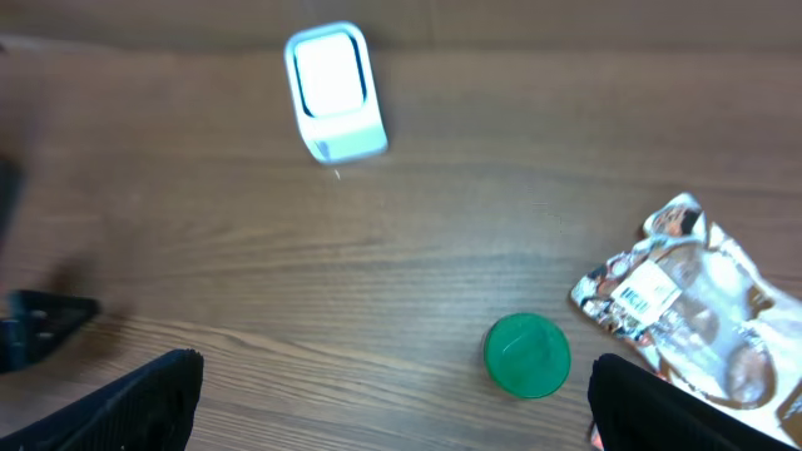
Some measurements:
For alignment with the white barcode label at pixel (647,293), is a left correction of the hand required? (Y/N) N
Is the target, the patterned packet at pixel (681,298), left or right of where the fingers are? Right
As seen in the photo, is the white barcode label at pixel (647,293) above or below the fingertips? Above
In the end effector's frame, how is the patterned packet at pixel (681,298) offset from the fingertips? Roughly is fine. 25 centimetres to the right / 14 centimetres down / 23 centimetres forward
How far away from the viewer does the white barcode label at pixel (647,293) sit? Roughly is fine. Approx. 36 centimetres
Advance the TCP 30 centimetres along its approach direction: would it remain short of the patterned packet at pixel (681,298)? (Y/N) N
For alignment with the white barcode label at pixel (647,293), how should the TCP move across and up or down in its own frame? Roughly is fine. 22 centimetres to the right / 13 centimetres down
